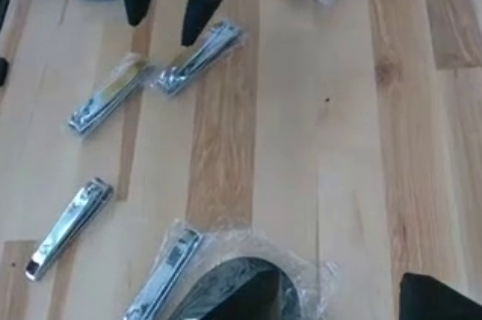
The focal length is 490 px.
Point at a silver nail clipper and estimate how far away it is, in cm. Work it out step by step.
Location: (92, 195)
Endpoints: (26, 273), (104, 183)
Size in the image = sqrt((104 - 26)^2 + (273 - 183)^2) = 119 px
True size: about 7.8 cm
Depth = focal length * true size / size in the image = 490 * 7.8 / 119 = 32.1 cm
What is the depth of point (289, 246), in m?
0.32
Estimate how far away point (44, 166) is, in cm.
36.5
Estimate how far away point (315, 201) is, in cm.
32.5
